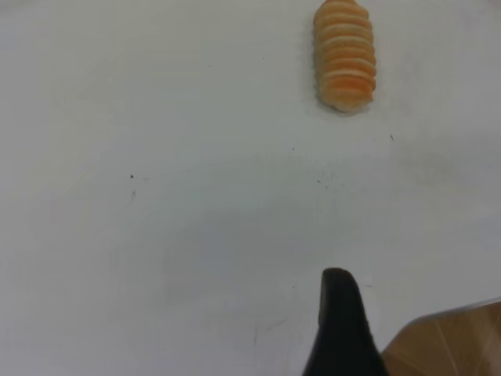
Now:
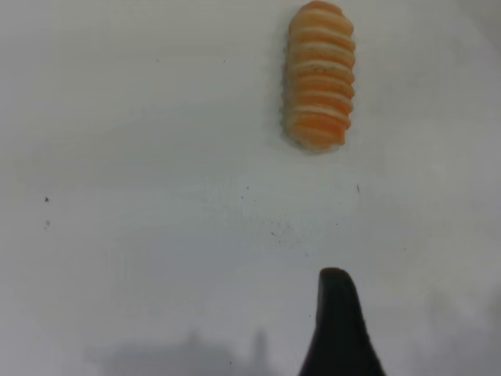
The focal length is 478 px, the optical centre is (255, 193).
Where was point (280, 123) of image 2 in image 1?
[315, 96]
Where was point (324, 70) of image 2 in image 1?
[345, 43]
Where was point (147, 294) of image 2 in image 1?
[217, 238]
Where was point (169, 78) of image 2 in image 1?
[219, 76]
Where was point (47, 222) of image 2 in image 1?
[133, 191]
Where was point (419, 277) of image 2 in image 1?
[460, 203]
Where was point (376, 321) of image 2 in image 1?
[424, 243]
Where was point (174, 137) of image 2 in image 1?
[228, 118]
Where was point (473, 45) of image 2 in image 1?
[481, 13]
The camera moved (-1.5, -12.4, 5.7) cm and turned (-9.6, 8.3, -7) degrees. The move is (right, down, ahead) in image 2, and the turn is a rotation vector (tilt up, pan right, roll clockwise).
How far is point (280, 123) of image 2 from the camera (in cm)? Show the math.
In image 1: (315, 96)
Lens distortion: small
With the camera's turn undone = (315, 96) rotated by (9.6, -8.3, 7) degrees = (263, 15)
Disparity in y = 15 − 123 = -108 px
Pixels from centre = 15 − 193 = -178 px
Depth = (focal length × move down − pixels from centre × move ahead) / disparity = (478 × (-12.4) − (-178) × 5.7) / (-108) = (-5927.2 − (-1014.6)) / (-108) = -4912.6 / (-108) = 45.5 cm
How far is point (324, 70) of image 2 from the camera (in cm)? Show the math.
In image 1: (345, 43)
Lens distortion: small
With the camera's turn undone = (345, 43) rotated by (9.6, -8.3, 7) degrees = (302, -38)
Disparity in y = -38 − 70 = -108 px
Pixels from centre = -38 − 193 = -231 px
Depth = (focal length × move down − pixels from centre × move ahead) / disparity = (478 × (-12.4) − (-231) × 5.7) / (-108) = (-5927.2 − (-1316.7)) / (-108) = -4610.5 / (-108) = 42.7 cm
